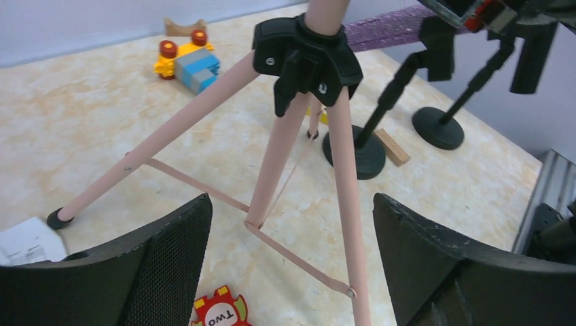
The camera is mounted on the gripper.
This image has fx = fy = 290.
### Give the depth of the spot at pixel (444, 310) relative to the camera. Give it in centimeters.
7.9 centimeters

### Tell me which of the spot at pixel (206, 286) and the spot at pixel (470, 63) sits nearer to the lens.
The spot at pixel (206, 286)

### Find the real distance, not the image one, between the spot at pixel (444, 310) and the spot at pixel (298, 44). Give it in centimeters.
12.4 centimeters

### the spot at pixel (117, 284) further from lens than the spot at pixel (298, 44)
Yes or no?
No

